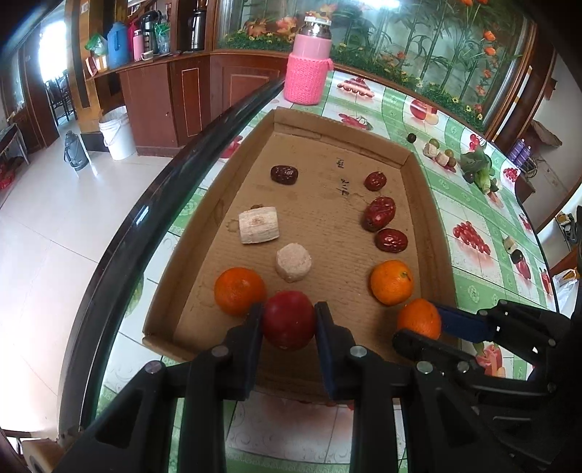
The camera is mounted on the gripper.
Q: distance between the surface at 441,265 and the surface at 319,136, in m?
Around 0.222 metres.
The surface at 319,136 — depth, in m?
Roughly 0.276 metres.
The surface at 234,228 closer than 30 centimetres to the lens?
Yep
